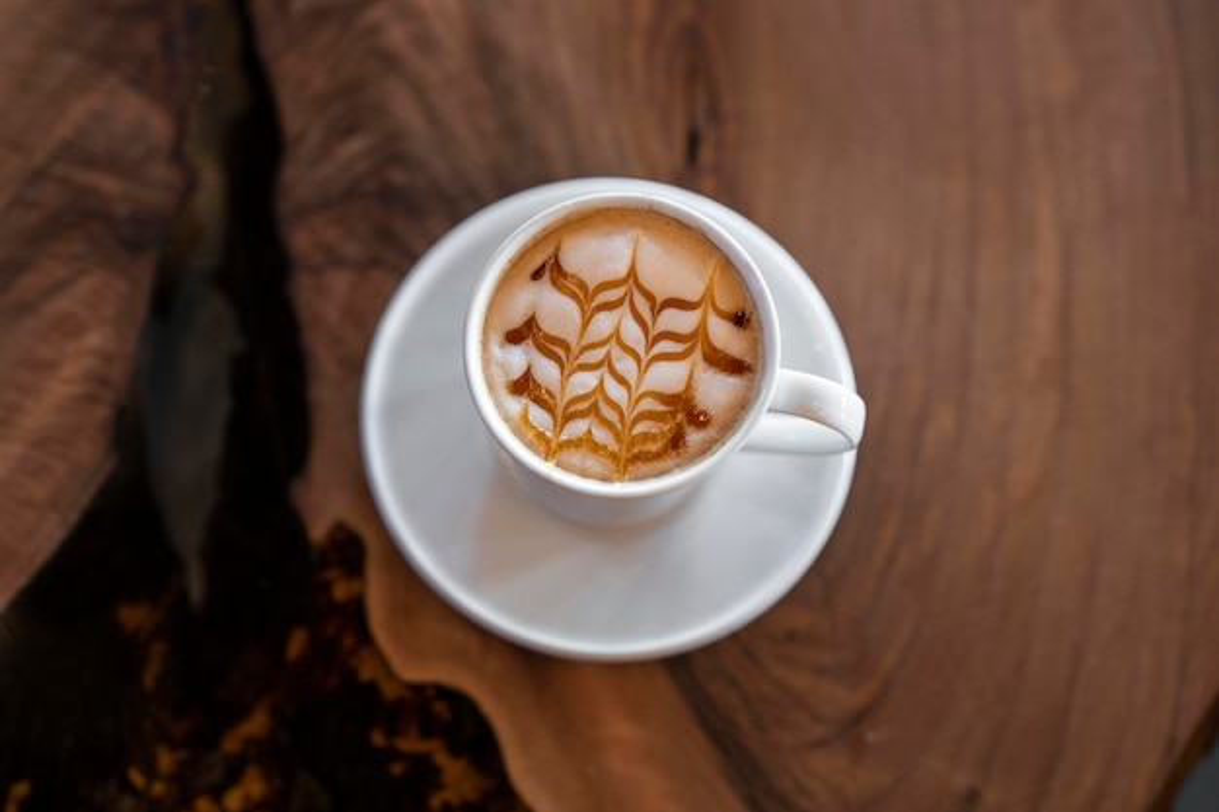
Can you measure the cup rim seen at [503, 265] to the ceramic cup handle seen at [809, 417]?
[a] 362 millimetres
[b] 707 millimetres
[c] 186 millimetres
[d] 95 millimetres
[d]
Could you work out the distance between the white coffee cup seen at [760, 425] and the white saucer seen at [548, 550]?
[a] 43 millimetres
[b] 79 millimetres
[b]
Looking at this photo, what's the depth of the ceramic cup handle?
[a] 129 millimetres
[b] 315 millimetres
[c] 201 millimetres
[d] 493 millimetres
[d]
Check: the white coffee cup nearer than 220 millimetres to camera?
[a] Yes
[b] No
[b]
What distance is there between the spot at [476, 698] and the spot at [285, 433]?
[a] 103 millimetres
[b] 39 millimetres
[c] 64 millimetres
[a]
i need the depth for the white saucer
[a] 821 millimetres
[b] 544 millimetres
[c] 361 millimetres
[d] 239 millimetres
[b]
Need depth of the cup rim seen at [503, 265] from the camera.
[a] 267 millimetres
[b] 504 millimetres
[b]
